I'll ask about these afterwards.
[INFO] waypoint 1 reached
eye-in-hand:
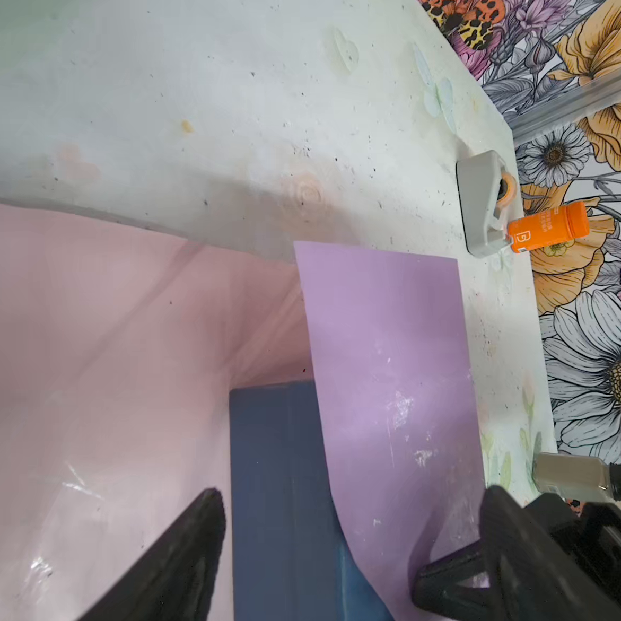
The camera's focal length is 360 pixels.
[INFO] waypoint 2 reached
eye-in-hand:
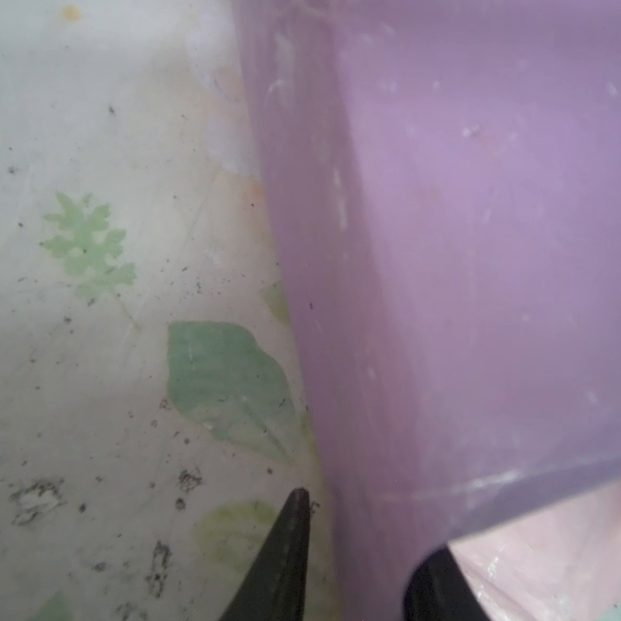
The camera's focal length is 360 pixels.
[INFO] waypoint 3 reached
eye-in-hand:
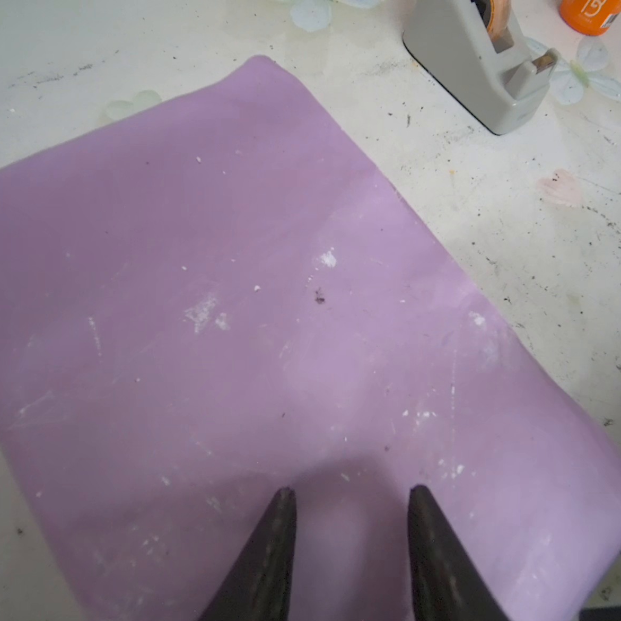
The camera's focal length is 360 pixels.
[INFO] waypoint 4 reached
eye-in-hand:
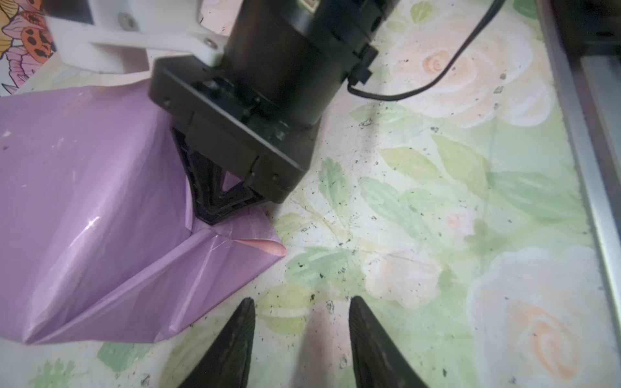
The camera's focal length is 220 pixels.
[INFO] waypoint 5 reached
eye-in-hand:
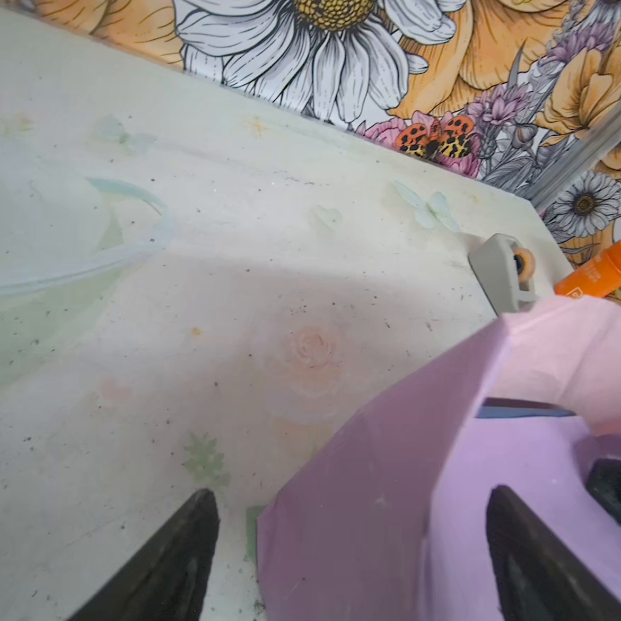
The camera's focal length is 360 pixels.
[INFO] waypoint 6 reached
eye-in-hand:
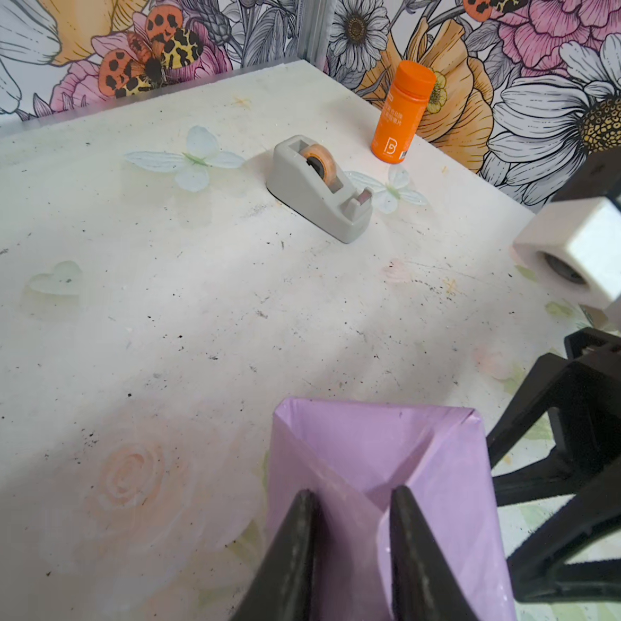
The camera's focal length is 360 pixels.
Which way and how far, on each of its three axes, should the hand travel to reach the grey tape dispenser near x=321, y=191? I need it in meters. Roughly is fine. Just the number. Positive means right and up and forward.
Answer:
(-0.03, +0.02, +0.32)
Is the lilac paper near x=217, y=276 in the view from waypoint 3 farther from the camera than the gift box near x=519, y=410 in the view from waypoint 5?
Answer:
No.
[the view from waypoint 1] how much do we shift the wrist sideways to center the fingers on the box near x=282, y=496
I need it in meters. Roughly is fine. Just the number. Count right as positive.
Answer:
-0.03
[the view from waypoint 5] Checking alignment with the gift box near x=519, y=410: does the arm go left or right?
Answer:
right
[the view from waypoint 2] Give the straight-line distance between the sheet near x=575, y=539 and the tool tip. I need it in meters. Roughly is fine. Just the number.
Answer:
0.09
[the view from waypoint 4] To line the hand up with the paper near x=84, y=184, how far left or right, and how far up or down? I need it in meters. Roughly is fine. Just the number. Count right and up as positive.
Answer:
(-0.11, +0.04)
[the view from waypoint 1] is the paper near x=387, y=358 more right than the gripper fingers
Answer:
Yes.
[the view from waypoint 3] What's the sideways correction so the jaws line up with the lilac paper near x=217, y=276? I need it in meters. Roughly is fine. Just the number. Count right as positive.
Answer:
-0.04
